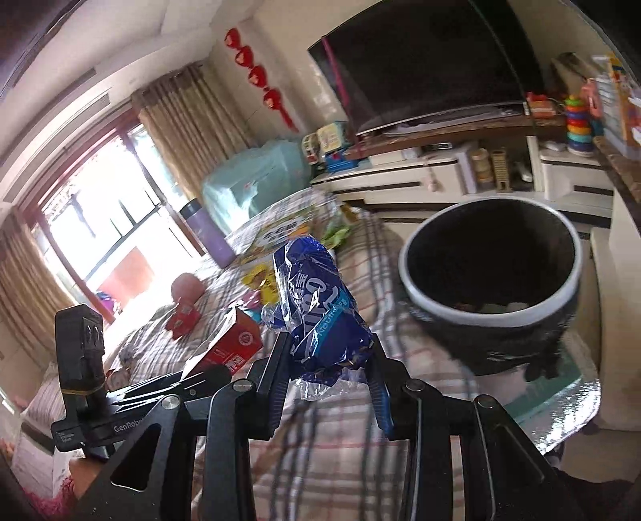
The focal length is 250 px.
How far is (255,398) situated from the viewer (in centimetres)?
7.3

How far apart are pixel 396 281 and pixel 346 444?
169 millimetres

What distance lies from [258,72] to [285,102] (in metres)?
0.382

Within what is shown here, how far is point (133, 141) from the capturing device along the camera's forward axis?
165.2 centimetres

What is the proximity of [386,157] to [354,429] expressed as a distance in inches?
54.07

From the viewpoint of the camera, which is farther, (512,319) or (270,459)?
(270,459)

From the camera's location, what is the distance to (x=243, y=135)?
2.313 metres

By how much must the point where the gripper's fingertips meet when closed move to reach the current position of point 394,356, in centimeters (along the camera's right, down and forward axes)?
(5.8, 3.3, 6.6)

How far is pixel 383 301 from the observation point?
0.821 ft

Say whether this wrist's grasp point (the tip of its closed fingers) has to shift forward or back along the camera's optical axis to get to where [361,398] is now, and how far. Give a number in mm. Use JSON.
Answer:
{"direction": "forward", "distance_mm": 49}

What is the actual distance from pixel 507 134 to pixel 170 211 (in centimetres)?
271.7

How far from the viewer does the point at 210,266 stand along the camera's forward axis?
0.689 metres

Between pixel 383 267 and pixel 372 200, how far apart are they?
1.310 m

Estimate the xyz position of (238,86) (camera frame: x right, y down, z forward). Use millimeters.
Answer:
(-887, -1943, 1886)

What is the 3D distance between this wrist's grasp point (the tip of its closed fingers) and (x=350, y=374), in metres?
0.027

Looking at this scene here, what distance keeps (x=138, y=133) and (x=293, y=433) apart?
3022 millimetres

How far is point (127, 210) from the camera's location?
2.523 m

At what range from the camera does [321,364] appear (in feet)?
0.323

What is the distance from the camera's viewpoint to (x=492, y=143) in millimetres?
876

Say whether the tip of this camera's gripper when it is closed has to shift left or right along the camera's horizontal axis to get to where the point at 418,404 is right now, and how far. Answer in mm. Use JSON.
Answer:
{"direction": "right", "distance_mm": 29}

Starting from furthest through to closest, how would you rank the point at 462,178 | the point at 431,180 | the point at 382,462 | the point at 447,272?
the point at 431,180
the point at 462,178
the point at 447,272
the point at 382,462

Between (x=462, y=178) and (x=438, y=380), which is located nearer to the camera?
(x=438, y=380)

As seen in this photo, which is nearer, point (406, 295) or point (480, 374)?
point (480, 374)

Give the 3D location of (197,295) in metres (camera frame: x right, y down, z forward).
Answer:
(-0.306, 0.052, 0.539)

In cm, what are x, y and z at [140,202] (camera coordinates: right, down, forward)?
(-259.2, -100.7, 264.5)

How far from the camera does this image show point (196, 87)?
70.35 inches

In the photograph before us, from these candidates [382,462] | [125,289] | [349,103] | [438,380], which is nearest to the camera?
[382,462]
